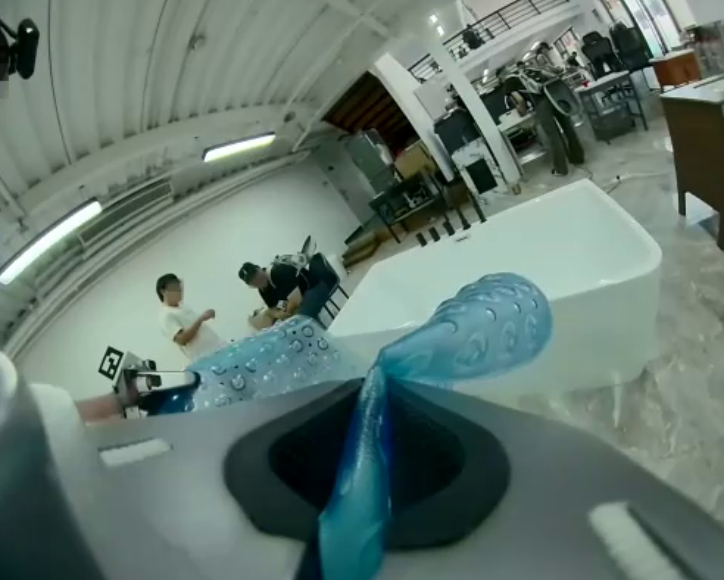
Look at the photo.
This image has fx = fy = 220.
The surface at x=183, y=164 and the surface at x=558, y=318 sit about 12 ft from each other.
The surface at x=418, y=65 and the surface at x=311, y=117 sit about 19 ft from each other.
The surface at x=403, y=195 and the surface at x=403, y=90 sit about 6 ft from each other.
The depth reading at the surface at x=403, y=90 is 10 ft.
